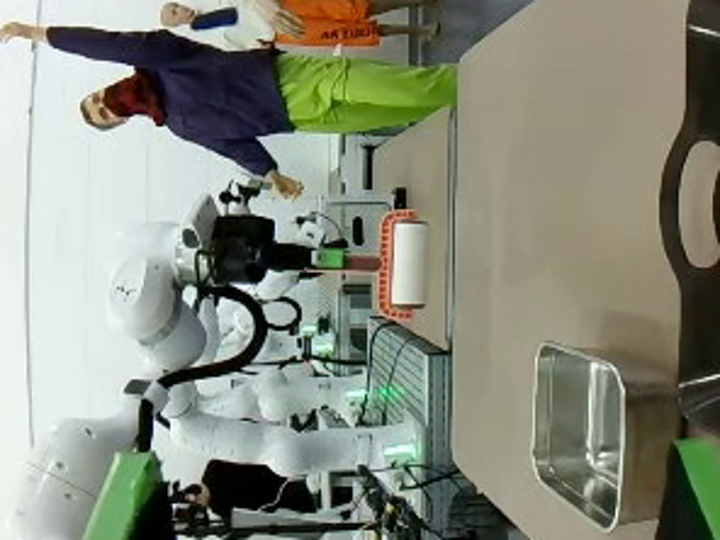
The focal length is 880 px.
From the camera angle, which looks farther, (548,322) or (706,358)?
(548,322)

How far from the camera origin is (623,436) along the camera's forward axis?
1.912ft

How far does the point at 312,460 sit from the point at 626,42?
1726 millimetres

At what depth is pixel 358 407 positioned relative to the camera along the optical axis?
10.242 ft

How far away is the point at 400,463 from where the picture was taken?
223.8 centimetres

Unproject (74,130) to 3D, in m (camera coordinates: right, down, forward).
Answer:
(-1.541, -0.736, 4.536)

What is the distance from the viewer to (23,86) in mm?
4468

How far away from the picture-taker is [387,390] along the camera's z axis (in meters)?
2.706

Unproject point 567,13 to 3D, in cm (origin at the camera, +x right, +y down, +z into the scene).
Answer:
(20.5, -25.5, 83.5)

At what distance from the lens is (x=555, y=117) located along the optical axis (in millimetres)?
871

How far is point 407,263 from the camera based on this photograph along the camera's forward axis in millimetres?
1078

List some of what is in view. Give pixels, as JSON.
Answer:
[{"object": "steel tin", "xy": [599, 429]}]

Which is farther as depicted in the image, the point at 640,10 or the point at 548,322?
the point at 548,322

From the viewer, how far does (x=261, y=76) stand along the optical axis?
364.2cm

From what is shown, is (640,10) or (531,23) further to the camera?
(531,23)

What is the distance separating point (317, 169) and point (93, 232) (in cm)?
129.3

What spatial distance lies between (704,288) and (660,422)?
0.342ft

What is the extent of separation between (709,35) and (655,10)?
12.9 centimetres
